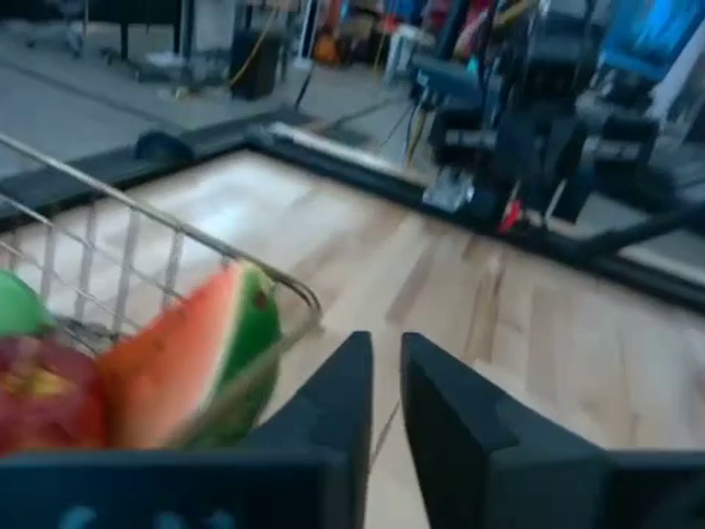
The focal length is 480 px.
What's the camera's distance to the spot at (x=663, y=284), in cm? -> 60.5
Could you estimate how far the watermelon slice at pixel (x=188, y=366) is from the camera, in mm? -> 172
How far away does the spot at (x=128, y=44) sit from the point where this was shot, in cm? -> 370.6
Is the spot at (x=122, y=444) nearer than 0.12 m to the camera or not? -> no
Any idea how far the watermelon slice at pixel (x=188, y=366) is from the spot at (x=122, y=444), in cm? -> 4.2
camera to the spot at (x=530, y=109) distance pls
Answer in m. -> 0.453
